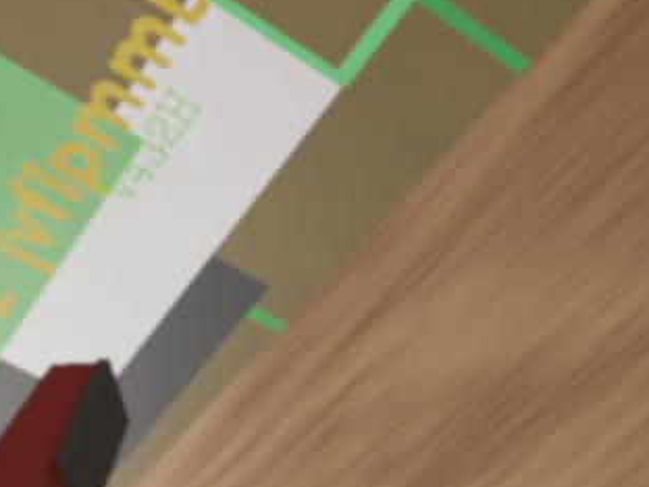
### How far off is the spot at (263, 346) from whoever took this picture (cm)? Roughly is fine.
27 cm or so.

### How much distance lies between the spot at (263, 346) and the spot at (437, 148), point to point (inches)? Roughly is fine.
Around 3 in.

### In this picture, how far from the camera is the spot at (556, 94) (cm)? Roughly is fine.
Approximately 21 cm.

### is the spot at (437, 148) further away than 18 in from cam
no

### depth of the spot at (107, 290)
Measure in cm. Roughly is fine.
The spot at (107, 290) sits about 26 cm away.

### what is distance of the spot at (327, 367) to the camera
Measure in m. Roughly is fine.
The depth is 0.27 m.

